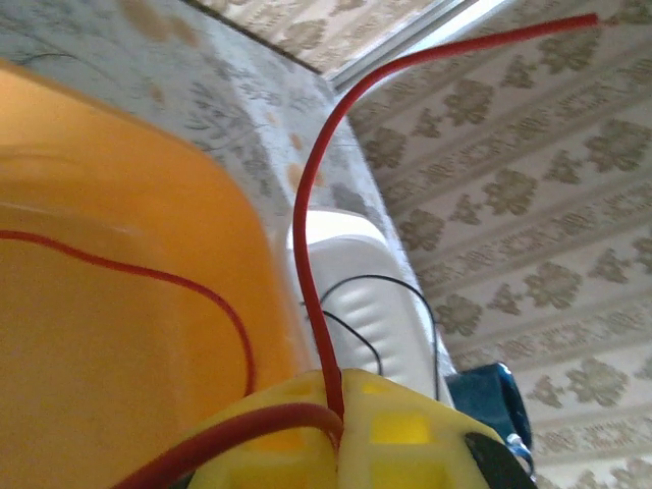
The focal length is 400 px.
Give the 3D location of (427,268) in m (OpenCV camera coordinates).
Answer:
(0.151, 0.036, 0.613)

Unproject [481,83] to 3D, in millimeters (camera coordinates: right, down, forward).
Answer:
(212, -226, 550)

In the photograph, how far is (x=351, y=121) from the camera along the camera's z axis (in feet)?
2.118

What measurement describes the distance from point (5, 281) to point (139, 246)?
0.058m

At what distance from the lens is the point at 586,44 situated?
1.609 feet

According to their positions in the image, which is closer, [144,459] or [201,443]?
[201,443]

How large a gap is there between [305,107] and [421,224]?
256 mm

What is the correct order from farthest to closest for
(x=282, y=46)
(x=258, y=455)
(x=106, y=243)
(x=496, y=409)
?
(x=282, y=46) > (x=496, y=409) > (x=106, y=243) > (x=258, y=455)

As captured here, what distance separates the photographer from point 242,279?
0.617ft

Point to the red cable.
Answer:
[301,216]

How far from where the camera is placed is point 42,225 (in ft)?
0.545

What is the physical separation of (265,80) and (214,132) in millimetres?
137

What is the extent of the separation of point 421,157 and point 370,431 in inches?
22.56

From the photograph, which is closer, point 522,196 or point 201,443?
point 201,443

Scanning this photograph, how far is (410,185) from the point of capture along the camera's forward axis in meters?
0.613

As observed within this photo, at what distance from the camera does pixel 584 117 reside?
0.500 m

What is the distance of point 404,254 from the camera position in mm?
564

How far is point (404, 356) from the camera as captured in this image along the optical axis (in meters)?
0.328
